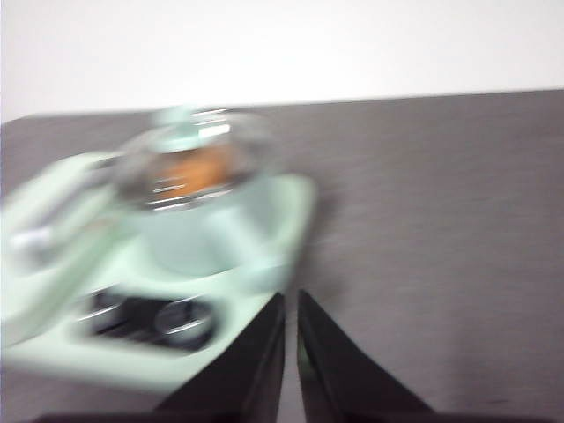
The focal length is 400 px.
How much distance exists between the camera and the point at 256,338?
3.58 inches

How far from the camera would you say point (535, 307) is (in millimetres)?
351

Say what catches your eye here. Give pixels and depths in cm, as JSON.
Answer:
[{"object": "pot", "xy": [199, 230], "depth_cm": 33.4}, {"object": "orange-brown potato", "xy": [196, 172], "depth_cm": 36.0}]

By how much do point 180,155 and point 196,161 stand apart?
0.59 inches

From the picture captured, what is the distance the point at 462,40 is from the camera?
0.634m

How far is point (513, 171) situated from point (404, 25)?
0.985 feet

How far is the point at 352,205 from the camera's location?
50.1 centimetres

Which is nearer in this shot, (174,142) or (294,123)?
(174,142)

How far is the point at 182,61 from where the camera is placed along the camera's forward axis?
0.778m

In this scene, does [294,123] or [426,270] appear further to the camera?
[294,123]

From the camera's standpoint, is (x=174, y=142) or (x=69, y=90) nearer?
(x=174, y=142)

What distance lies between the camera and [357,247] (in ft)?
1.453

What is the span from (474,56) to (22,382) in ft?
2.422

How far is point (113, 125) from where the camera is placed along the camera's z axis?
0.825 metres

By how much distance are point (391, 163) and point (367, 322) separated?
0.267 metres

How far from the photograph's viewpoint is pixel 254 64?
74.4cm

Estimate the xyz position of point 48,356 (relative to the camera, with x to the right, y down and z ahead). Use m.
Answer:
(-0.199, 0.121, 0.330)

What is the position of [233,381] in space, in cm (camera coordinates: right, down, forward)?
(-1.1, 3.2, 7.5)
